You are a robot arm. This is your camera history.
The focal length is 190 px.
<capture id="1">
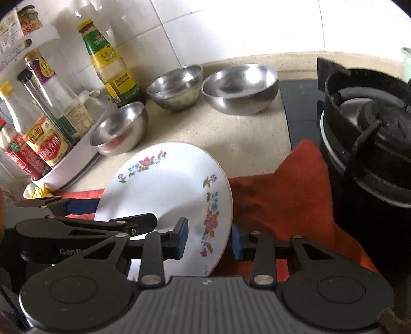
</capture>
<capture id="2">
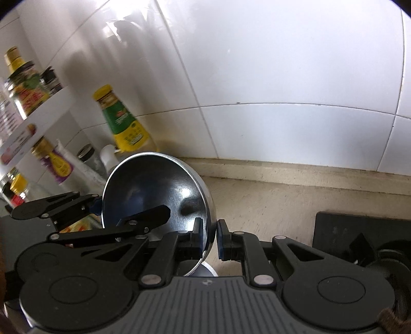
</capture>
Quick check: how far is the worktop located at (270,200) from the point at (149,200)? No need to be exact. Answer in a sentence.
In the real scene, the worktop located at (270,200) and the point at (149,200) are separated by 243 mm, point to point.
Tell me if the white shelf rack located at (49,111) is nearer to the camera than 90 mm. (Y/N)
N
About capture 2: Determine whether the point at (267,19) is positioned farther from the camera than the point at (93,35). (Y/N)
N
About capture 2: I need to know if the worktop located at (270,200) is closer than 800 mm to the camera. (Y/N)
Y
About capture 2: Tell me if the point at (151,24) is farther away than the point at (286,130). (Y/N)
N
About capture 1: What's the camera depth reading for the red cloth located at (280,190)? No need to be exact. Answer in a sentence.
The red cloth located at (280,190) is at a depth of 168 mm.
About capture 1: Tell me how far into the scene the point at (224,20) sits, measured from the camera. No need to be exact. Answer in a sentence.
The point at (224,20) has a depth from the camera of 289 mm.
